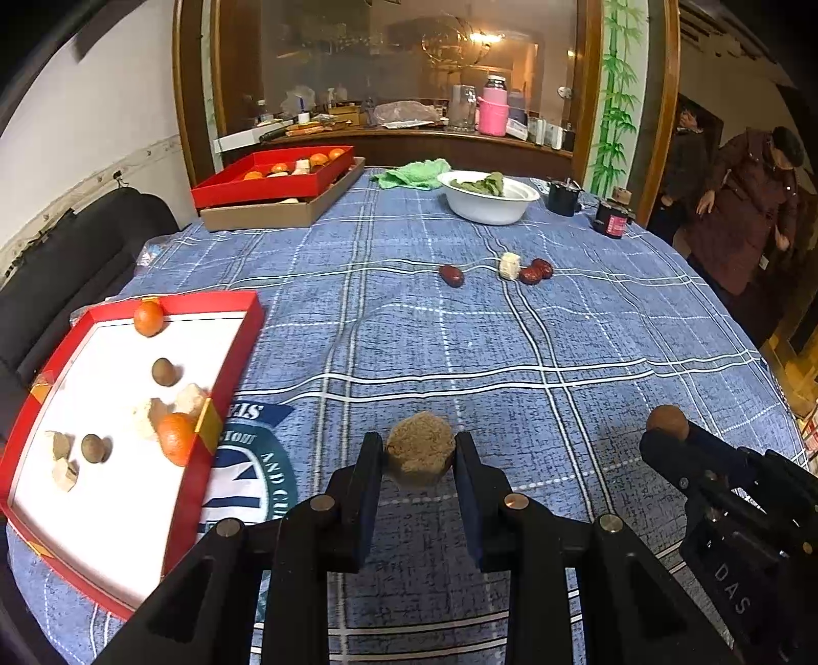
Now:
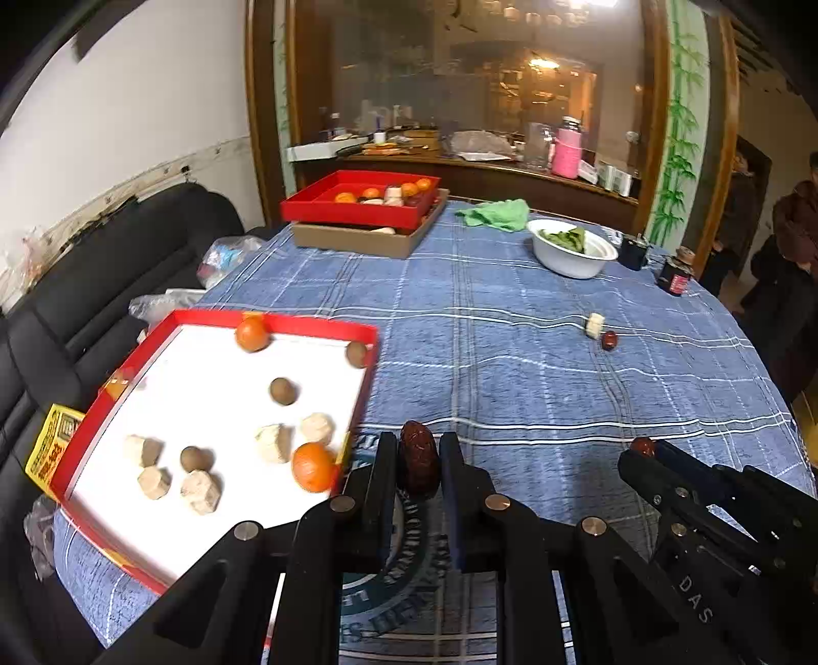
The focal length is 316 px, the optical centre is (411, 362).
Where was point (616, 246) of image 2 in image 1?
[546, 195]
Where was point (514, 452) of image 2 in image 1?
[400, 407]
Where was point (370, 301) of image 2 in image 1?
[265, 270]
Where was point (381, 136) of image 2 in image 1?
[305, 116]
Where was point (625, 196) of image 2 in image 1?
[558, 149]
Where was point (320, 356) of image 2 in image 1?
[207, 330]
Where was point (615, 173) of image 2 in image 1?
[545, 127]
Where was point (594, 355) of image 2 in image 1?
[508, 296]
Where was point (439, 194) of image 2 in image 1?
[355, 162]
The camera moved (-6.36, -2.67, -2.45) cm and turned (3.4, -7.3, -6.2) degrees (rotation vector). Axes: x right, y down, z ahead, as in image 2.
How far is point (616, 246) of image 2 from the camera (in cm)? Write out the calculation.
In image 1: (546, 195)
Lens distortion: too large to triangulate
Depth: about 54.0 cm
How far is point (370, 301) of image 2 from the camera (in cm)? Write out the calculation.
In image 1: (265, 270)
Lens distortion: too large to triangulate
Depth: about 36.5 cm
